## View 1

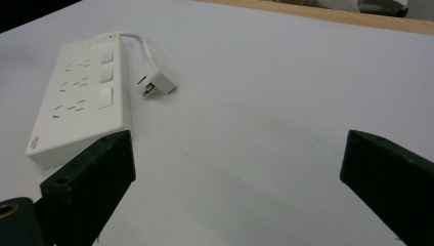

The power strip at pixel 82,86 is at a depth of 9.7 inches.
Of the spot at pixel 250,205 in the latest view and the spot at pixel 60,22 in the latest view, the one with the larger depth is the spot at pixel 60,22 in the latest view.
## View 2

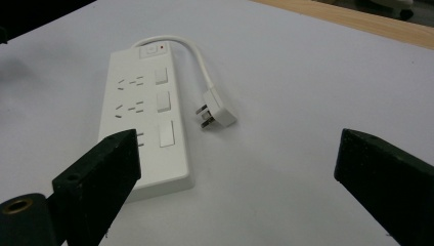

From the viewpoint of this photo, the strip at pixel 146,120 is 8.9 inches away.
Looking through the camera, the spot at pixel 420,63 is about 10.8 inches away.
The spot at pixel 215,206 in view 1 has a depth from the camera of 6.6 inches.
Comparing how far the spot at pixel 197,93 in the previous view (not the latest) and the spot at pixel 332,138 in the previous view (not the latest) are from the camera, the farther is the spot at pixel 197,93 in the previous view (not the latest).
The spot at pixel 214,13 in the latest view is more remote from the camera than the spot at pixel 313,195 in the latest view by 8.1 inches.
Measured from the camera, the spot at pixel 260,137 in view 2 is 9.0 inches away.
